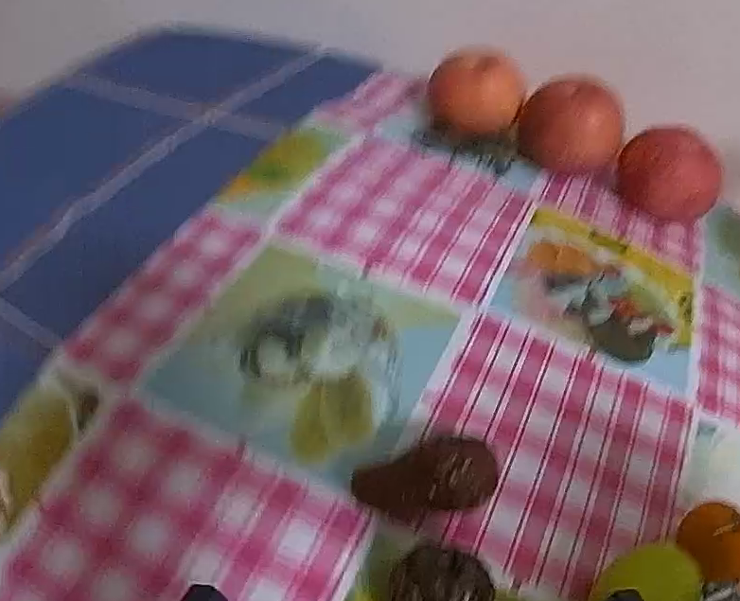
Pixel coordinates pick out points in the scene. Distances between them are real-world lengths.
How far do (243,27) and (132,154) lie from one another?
245 millimetres

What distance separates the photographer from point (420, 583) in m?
0.167

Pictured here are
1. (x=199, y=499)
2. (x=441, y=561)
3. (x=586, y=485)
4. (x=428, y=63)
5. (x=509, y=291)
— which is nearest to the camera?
(x=441, y=561)

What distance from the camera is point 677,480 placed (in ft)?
0.764

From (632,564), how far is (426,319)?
15.1 cm

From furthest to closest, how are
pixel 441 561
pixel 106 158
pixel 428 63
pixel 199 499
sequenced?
pixel 428 63, pixel 106 158, pixel 199 499, pixel 441 561

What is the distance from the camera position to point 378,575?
0.636 ft

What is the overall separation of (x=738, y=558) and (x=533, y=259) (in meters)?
0.193

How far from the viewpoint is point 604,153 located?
0.376 metres

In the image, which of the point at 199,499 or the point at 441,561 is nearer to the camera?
the point at 441,561

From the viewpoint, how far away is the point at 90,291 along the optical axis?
28.2cm

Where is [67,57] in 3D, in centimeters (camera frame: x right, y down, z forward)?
(-39.1, -34.1, 64.7)

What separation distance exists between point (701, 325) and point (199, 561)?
29.5 cm

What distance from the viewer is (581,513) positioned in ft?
0.719

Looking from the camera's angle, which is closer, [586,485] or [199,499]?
[199,499]

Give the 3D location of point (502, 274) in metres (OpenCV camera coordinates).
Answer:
(0.070, -0.015, 0.308)

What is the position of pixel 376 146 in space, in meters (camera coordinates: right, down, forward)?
(0.003, -0.106, 0.389)

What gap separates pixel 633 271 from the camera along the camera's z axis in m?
0.328

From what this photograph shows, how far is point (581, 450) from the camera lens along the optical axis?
0.788 feet

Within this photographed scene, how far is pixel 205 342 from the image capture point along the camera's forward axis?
10.37 inches

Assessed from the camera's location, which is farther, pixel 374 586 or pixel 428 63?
pixel 428 63

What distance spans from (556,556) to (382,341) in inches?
4.93

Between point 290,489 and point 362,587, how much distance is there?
0.048m
